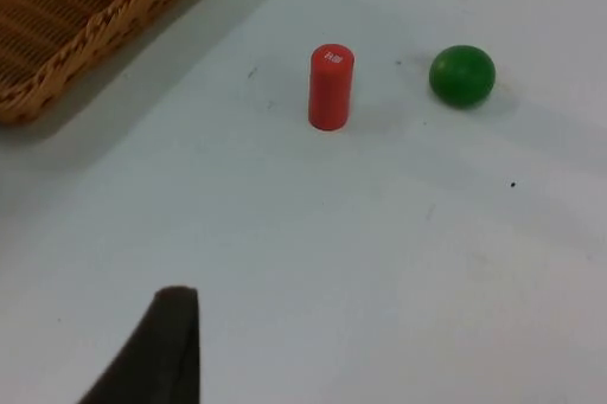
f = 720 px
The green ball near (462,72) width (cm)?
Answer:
I'd estimate 4.4 centimetres.
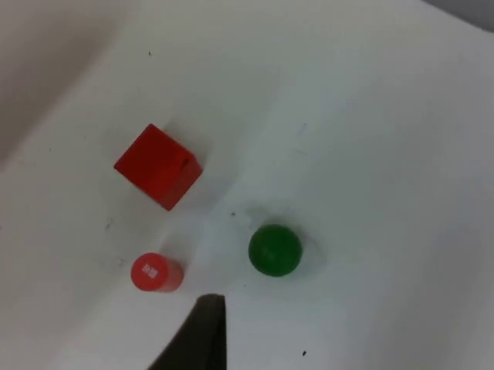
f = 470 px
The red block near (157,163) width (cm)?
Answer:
I'd estimate 6.3 centimetres.
